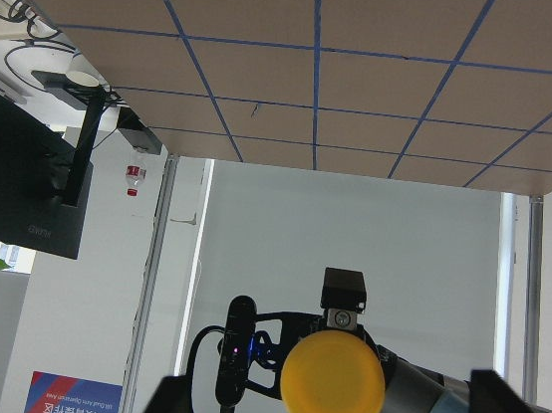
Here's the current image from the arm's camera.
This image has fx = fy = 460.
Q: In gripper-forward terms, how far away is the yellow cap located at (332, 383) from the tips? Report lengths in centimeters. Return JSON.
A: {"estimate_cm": 10.7}
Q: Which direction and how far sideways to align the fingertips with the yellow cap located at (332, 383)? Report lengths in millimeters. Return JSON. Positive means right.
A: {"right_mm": 11}
